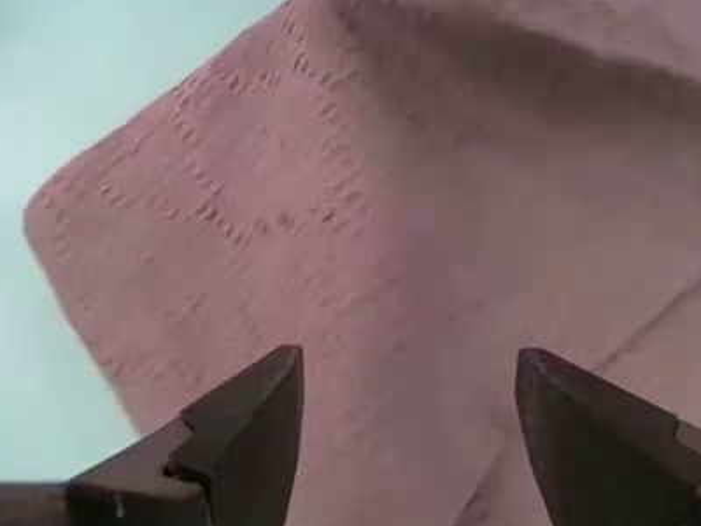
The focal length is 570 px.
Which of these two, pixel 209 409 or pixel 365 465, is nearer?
pixel 209 409

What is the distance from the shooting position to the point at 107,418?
0.250 m

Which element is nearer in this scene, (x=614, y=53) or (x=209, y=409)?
(x=209, y=409)

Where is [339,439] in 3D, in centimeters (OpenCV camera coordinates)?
(-0.4, 6.7, 21.4)

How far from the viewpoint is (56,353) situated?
269mm

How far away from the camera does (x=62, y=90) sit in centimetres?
31.5

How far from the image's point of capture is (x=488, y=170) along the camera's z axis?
24.0cm

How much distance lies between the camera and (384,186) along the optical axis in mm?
238

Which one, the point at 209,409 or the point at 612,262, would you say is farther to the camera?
the point at 612,262

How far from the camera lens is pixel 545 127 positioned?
0.781ft

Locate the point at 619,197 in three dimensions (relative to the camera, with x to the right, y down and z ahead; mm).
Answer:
(106, -26, 222)

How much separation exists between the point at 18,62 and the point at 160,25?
0.092 metres

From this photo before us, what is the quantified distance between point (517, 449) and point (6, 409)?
234mm

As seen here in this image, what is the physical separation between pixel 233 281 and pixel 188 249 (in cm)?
2.5

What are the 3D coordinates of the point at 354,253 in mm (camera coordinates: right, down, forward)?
(2, -4, 232)

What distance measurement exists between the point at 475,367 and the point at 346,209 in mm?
83

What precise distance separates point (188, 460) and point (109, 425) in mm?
214

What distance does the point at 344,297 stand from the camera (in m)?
0.229

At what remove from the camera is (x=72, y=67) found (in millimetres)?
318

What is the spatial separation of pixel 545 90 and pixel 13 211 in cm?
27.4

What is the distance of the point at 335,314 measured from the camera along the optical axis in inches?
8.95
